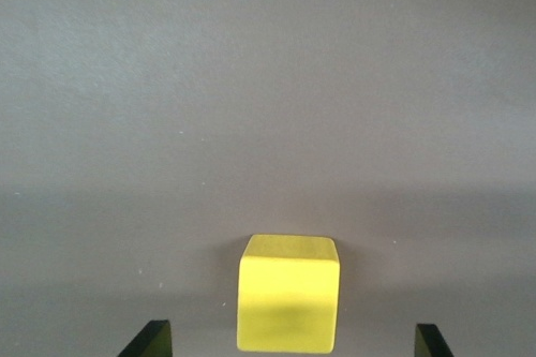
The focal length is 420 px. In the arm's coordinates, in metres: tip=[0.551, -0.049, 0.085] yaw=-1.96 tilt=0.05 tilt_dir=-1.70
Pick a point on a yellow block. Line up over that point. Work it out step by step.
Yellow block: at (286, 295)
Spot straight below the gripper: (297, 293)
Offset right in the image ≈ -0.006 m
Offset up in the image ≈ -0.001 m
Image right, in the arm's axes = (cos(yaw), sin(yaw)) = (cos(-1.96), sin(-1.96)) = (-0.379, -0.925)
Image up, in the arm's axes = (-sin(yaw), cos(yaw)) = (0.925, -0.379)
Move = offset right × image right + offset up × image up = -0.006 × (-0.379, -0.925) + (-0.001) × (0.925, -0.379) = (0.001, 0.006) m
New position = tip + move = (0.551, -0.049) + (0.001, 0.006) = (0.552, -0.043) m
Length of the move = √(0.001² + 0.006²) = 0.006 m
Already lined up (within 0.02 m)? 0.006 < 0.02, so yes
